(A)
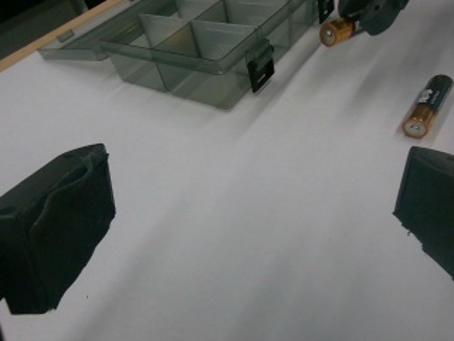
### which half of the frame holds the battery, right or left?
right

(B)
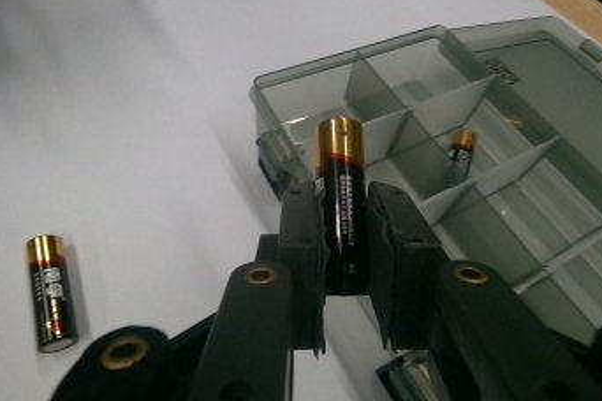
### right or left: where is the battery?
left

